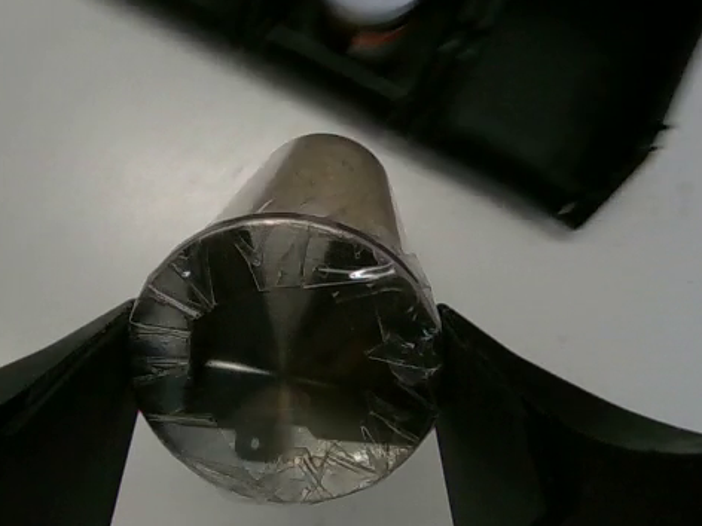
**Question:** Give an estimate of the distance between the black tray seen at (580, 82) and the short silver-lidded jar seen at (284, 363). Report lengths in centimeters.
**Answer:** 35.6 centimeters

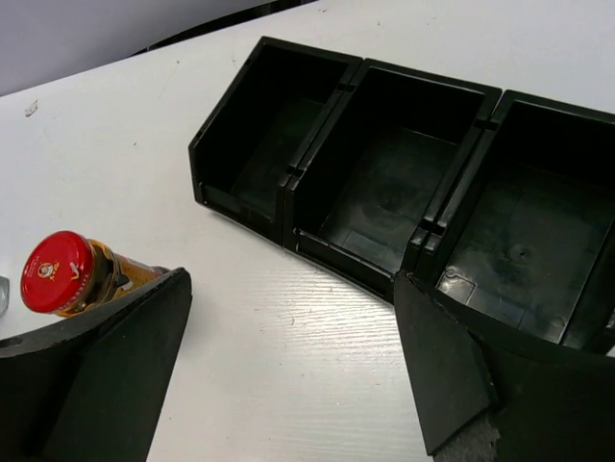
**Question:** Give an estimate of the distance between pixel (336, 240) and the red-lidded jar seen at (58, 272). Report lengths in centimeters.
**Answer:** 23.4 centimeters

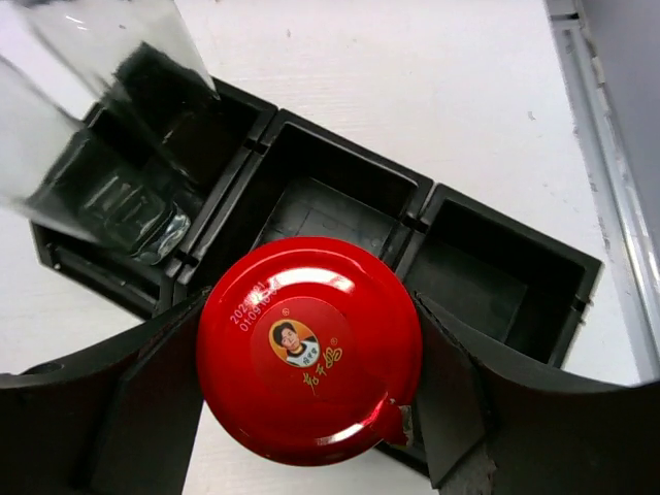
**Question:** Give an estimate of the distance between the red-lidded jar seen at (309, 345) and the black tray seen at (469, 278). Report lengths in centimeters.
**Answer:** 25.7 centimeters

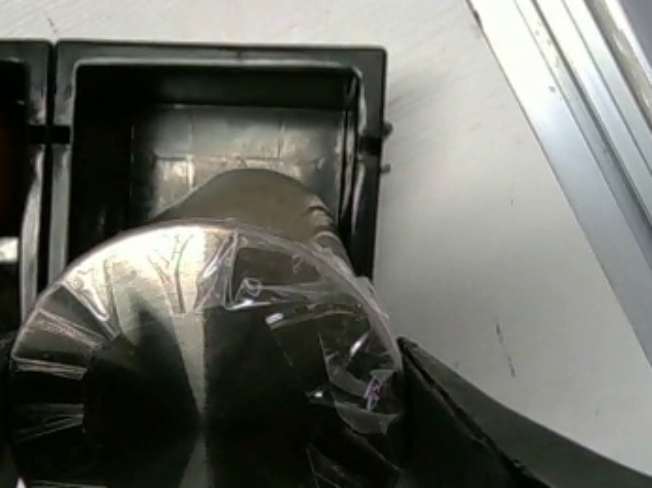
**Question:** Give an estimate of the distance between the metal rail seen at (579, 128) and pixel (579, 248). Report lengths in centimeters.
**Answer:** 5.9 centimeters

